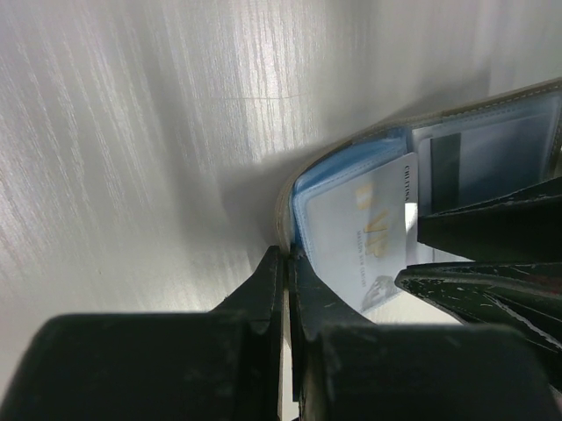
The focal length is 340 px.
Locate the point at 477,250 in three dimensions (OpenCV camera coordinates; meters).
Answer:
(0.092, 0.019, 0.163)

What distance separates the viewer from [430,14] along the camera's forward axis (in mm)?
138

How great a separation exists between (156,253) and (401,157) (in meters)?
0.106

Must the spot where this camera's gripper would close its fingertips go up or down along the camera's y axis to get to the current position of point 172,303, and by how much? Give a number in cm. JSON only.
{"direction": "down", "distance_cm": 2.0}

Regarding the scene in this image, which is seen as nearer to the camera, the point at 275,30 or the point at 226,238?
the point at 275,30

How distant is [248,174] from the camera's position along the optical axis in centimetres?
13.4

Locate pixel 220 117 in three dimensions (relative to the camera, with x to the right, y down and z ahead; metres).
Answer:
(-0.023, -0.033, 0.120)

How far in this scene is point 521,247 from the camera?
15.1 cm

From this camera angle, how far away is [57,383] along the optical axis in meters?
0.030

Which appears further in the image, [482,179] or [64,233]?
[482,179]

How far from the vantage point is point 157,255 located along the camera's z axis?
132 millimetres

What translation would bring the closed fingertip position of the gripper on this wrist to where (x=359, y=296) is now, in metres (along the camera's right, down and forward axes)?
(0.037, 0.025, 0.025)

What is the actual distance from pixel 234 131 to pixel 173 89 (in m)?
0.025

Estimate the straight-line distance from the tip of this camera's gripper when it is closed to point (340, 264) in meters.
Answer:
0.026

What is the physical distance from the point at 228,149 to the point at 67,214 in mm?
58

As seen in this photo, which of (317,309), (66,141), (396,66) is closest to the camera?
(317,309)

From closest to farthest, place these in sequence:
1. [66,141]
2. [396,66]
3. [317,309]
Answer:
[317,309], [66,141], [396,66]

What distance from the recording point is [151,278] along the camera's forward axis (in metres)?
0.135

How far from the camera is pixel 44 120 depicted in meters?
0.098

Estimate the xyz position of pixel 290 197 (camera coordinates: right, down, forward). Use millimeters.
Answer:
(2, -5, 133)

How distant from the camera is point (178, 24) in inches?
4.01

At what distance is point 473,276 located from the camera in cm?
13.1

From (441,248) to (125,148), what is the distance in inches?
5.89

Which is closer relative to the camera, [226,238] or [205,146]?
[205,146]

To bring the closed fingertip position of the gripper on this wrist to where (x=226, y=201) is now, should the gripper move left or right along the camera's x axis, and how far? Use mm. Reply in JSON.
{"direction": "left", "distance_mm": 24}

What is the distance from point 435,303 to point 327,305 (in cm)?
8.8

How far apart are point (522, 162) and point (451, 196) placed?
0.033 metres
